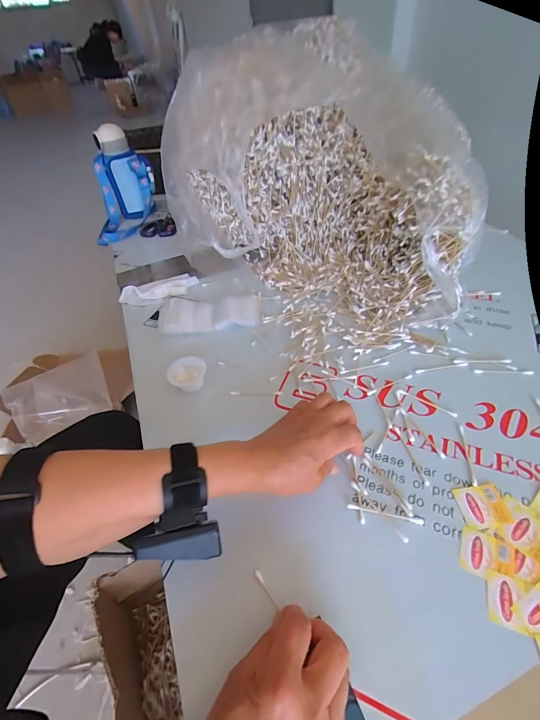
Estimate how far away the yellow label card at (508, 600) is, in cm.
27.9
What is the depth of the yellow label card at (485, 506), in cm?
33.0
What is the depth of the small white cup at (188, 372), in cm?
47.2
